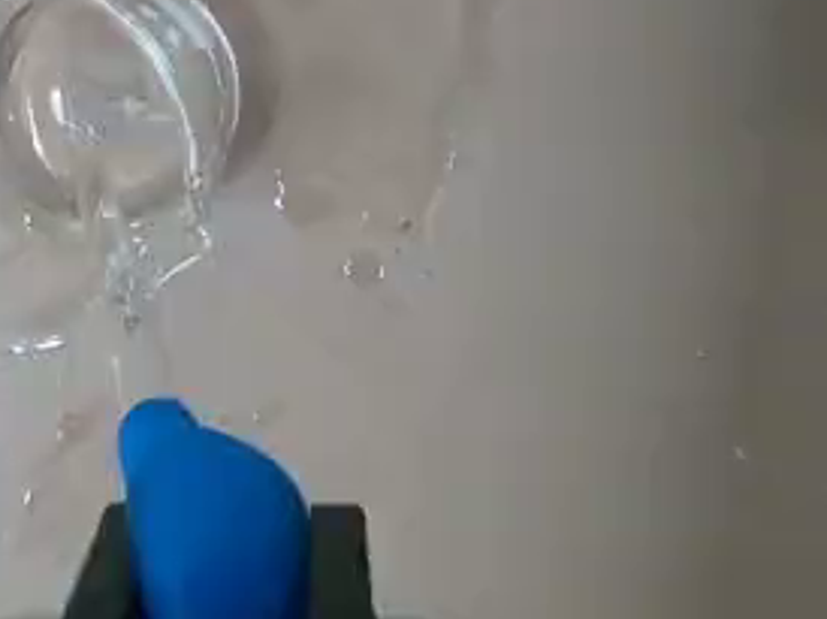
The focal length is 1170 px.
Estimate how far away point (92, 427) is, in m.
0.41
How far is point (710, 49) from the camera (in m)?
0.38
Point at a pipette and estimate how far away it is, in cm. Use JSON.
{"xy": [212, 569], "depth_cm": 13.1}
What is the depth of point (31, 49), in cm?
38.2
